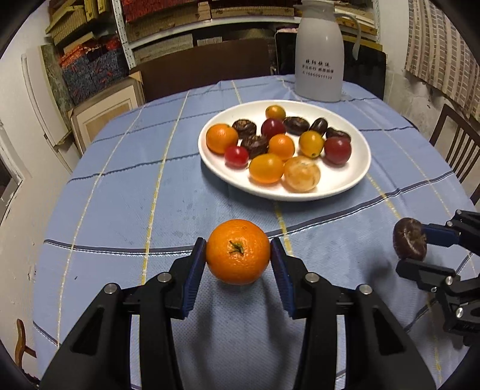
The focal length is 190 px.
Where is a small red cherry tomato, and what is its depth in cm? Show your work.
Location: (235, 154)
Opposite edges: (224, 156), (248, 158)
Size in the image = sqrt((248 - 224)^2 + (158 - 156)^2) = 24 px
Actual size: about 3.1 cm
Depth = focal length * actual size / size in the image = 190 * 3.1 / 24 = 24.5 cm
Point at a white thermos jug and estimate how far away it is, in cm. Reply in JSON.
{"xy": [319, 52], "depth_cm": 30.6}
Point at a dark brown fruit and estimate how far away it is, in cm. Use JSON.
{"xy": [295, 125], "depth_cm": 27.4}
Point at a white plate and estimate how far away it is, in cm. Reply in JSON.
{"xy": [335, 180], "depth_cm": 21.5}
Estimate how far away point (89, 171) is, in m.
0.315
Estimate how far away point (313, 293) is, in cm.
6.7
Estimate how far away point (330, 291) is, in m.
0.064
